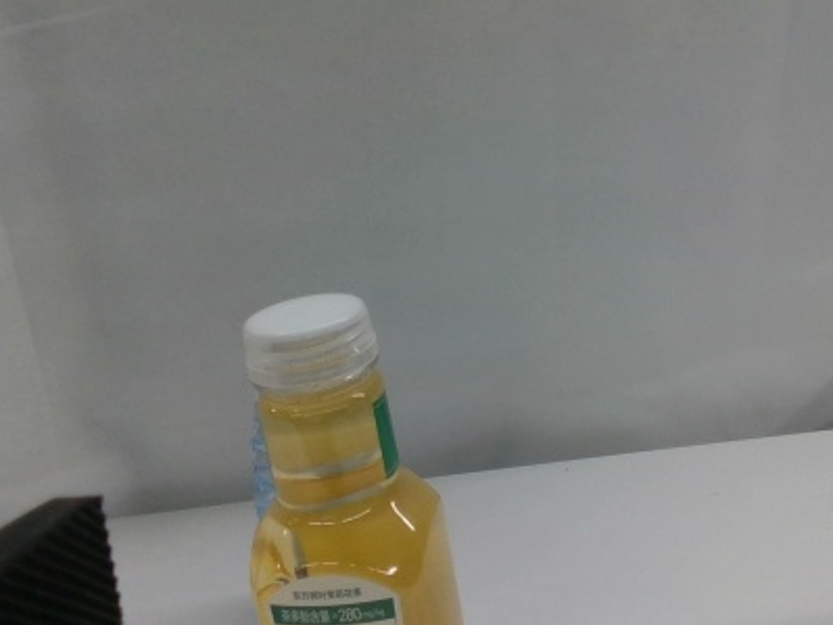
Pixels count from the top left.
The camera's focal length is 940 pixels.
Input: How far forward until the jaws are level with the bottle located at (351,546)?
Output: About 14.5 cm
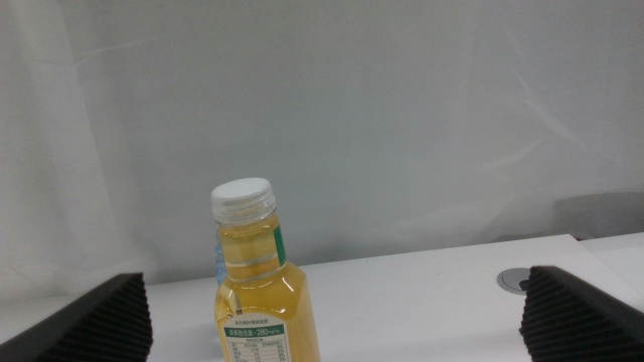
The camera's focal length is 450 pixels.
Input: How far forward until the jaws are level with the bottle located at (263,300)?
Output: About 14.4 cm
